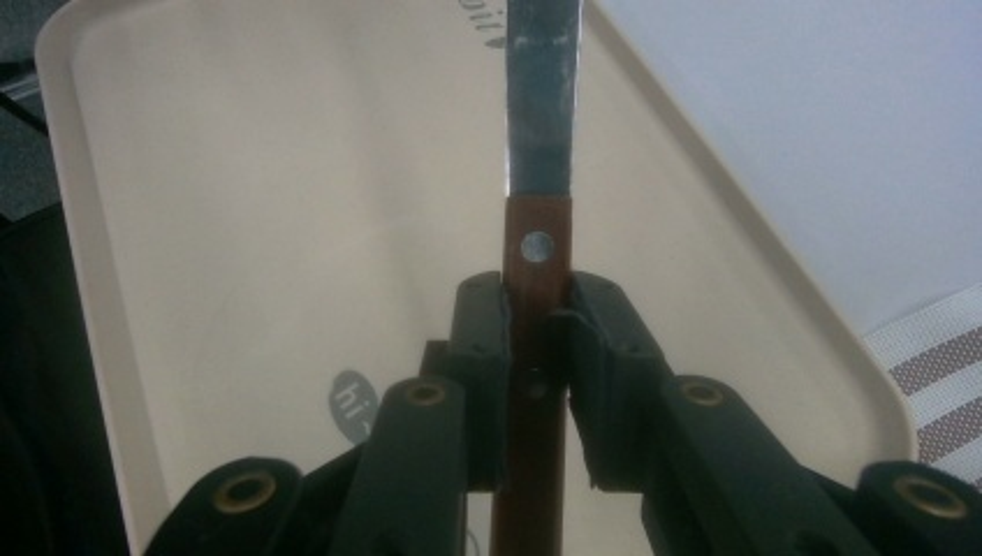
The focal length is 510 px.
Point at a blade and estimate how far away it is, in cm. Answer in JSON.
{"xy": [554, 49], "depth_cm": 8.7}
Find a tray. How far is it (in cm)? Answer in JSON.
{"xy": [276, 130], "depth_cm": 24.4}
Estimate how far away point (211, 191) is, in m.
0.234
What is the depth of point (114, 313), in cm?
21.5
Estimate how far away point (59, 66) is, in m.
0.256
